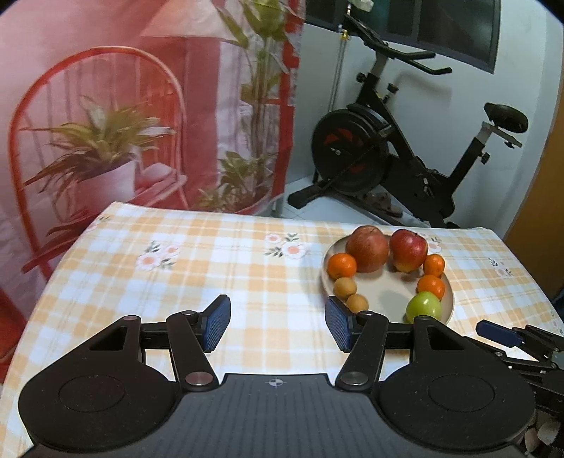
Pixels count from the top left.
Operator: To group a napkin with the green apple, which side of the photo, right or left, should it be placed on?
Robot: Right.
Operator: Which vertical edge of the frame is the closest one to the green apple, left or right?
Robot: Right.
